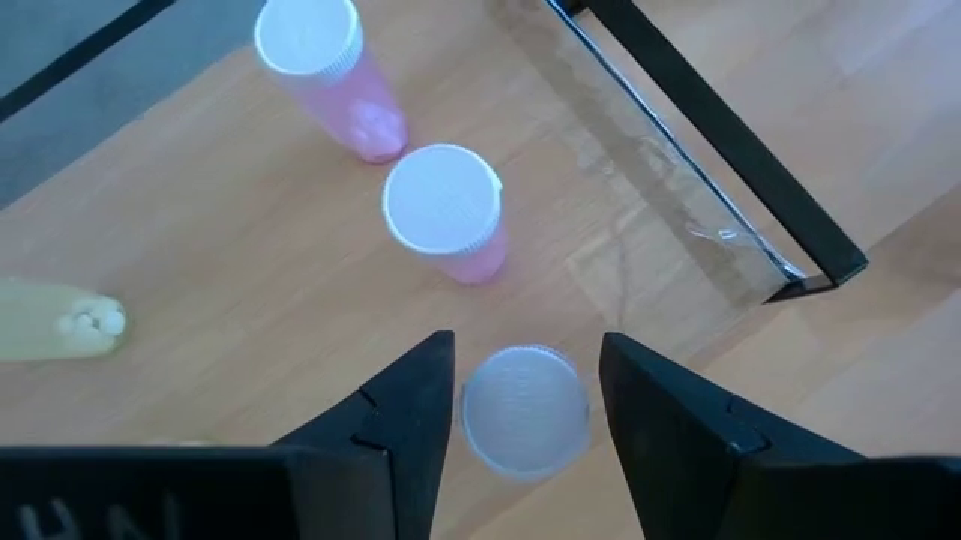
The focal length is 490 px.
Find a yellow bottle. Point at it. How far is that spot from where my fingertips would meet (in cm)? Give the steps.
Where the fingertips would meet: at (530, 359), depth ≈ 11.0 cm
Yellow bottle: at (56, 324), depth ≈ 15.6 cm
Ahead = object depth − fingertip depth = 15.6 − 11.0 = 4.6 cm
Right of the fingertips ≈ -14.9 cm
Down from the fingertips ≈ -0.3 cm
Total distance = √(ahead² + right² + down²) = √(4.6² + (-14.9)² + (-0.3)²) = 15.6 cm
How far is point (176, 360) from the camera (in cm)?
17.4
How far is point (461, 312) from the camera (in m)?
0.17
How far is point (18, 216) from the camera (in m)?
0.19
